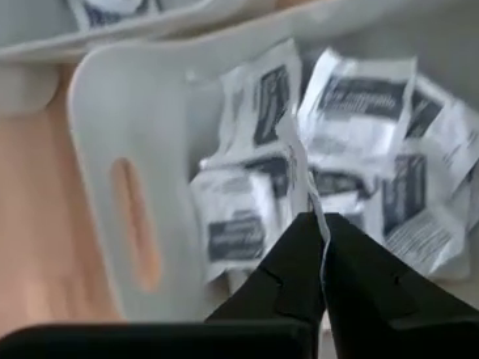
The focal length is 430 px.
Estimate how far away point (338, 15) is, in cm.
17.3
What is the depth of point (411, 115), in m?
0.186
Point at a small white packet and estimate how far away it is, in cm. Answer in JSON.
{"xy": [359, 94], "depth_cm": 18.9}
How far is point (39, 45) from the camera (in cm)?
15.3
